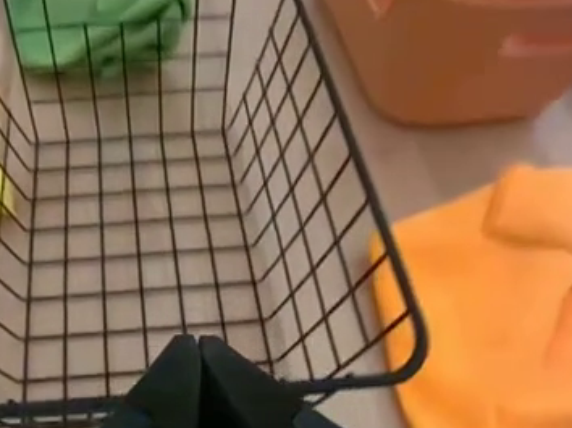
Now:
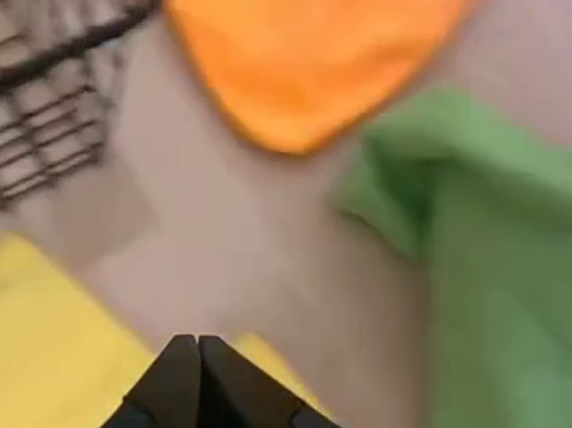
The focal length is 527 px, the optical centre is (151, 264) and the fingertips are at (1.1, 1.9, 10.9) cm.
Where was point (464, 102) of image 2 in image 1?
out of view
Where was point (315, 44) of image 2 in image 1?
[508, 388]
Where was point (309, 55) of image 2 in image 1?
[500, 396]
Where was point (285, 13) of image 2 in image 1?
[484, 349]
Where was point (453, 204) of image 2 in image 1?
out of view
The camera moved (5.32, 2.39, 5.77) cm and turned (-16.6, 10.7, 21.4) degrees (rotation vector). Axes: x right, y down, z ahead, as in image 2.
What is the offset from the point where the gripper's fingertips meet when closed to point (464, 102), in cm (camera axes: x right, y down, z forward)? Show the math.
Match in image 1: out of view, so can't triangulate
Depth ≈ 20.3 cm
Right of the camera ≈ 12.2 cm
Down from the camera ≈ -6.3 cm
From the fingertips = (right, down, depth) - fingertips = (12.2, -6.3, 20.3) - (1.1, 1.9, 10.9) = (11.1, -8.2, 9.4) cm
Is that point where the fingertips would close? no
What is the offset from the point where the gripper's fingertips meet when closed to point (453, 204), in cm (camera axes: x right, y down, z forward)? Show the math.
Match in image 1: out of view, so can't triangulate
Depth ≈ 20.7 cm
Right of the camera = (x - centre x) × depth / focal length = (453 - 151) × 20.7 / 527 = 11.9 cm
Down from the camera = (y - centre y) × depth / focal length = (204 - 264) × 20.7 / 527 = -2.4 cm
From the fingertips = (right, down, depth) - fingertips = (11.9, -2.4, 20.7) - (1.1, 1.9, 10.9) = (10.8, -4.3, 9.8) cm
Is that point where the fingertips would close? no
